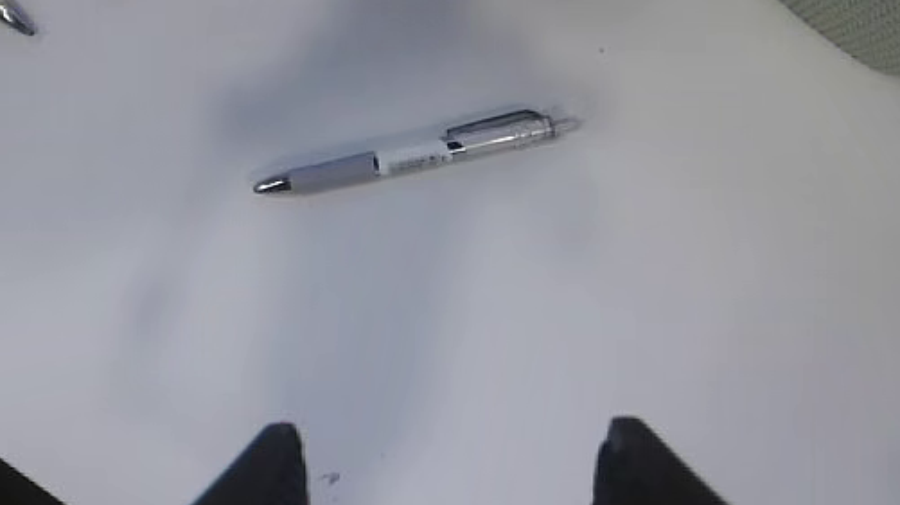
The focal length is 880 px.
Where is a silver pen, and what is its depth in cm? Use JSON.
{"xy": [514, 132], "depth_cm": 40.1}
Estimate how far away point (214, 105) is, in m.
0.399
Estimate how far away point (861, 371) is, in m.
0.412
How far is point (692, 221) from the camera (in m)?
0.413
